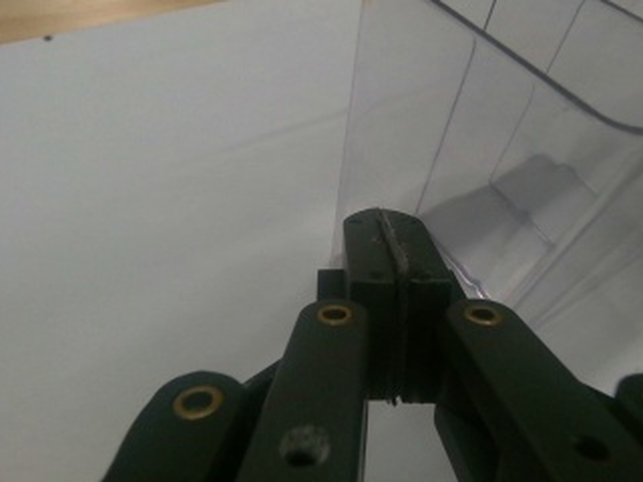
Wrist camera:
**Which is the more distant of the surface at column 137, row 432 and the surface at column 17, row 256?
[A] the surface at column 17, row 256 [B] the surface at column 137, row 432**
A

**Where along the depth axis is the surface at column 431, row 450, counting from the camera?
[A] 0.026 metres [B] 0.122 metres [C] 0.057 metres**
B

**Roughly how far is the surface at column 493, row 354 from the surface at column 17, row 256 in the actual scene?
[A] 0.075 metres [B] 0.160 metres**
B

